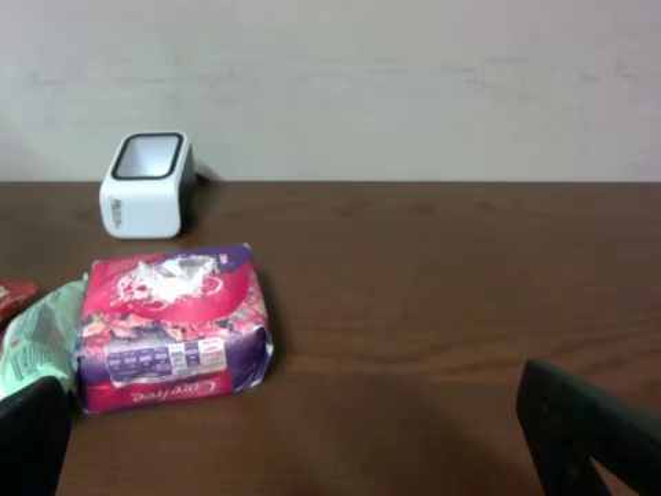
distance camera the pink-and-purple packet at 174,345 The camera is 28.0 centimeters from the pink-and-purple packet at 174,345.
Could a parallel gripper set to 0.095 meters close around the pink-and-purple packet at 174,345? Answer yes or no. no
